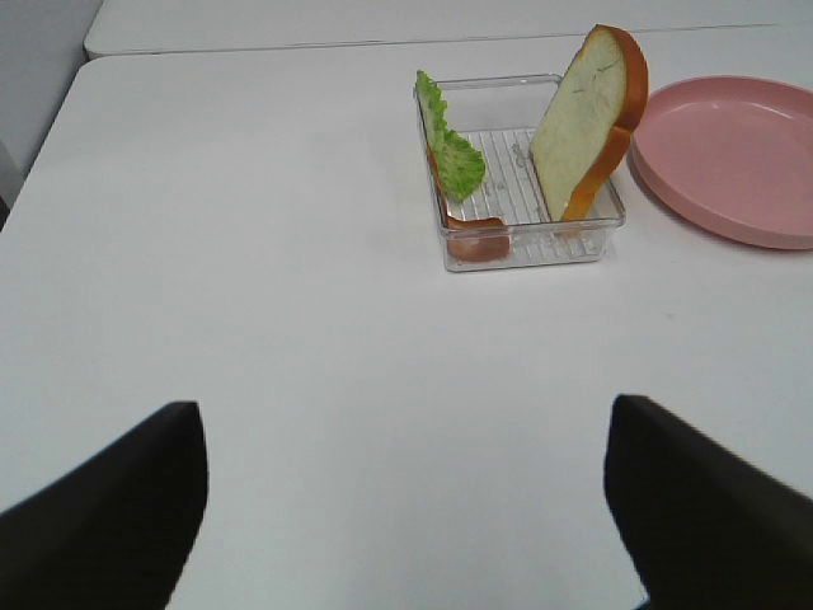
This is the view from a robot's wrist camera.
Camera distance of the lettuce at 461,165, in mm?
506
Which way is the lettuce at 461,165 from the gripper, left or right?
right
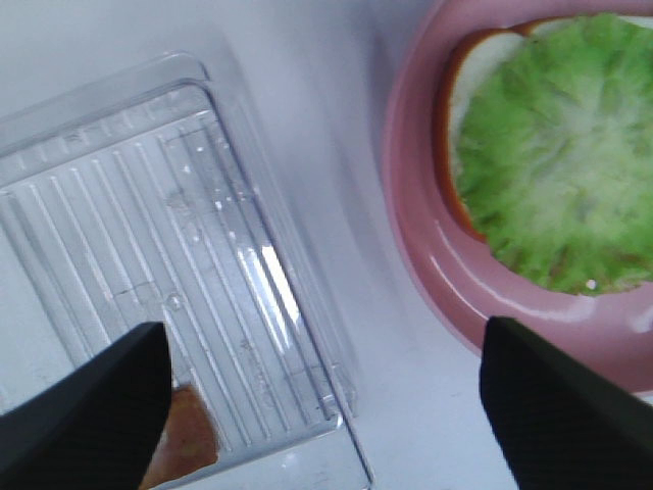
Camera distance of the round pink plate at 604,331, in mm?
249
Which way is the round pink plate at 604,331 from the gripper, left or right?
right
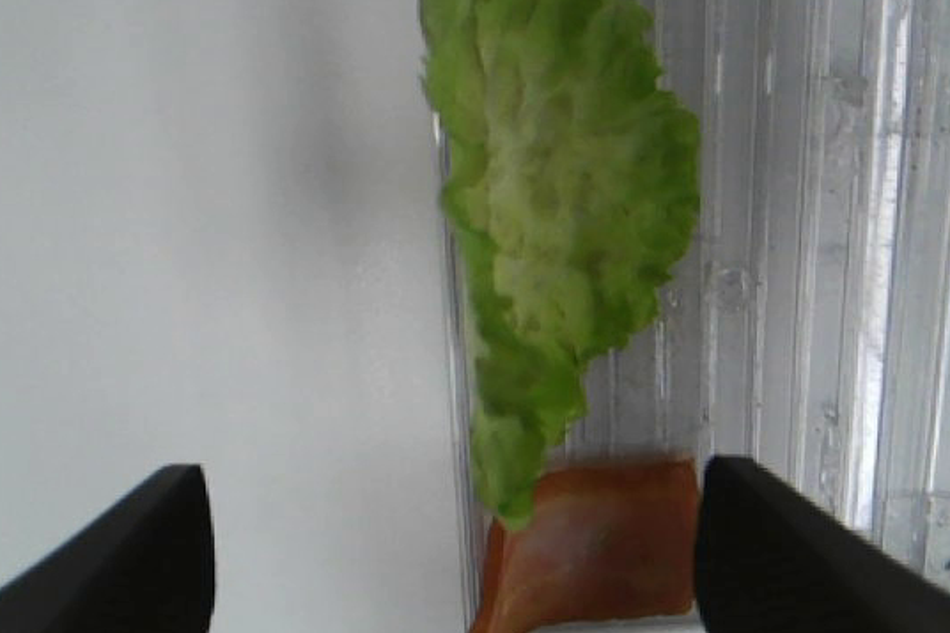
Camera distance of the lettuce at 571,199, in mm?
189
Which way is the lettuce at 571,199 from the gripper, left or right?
right
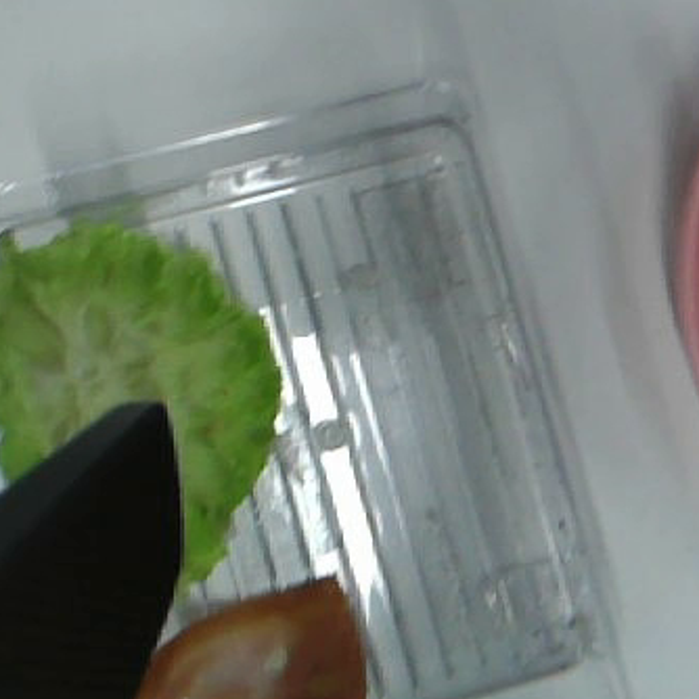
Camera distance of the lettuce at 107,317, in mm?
302
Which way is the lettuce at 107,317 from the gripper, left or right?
left
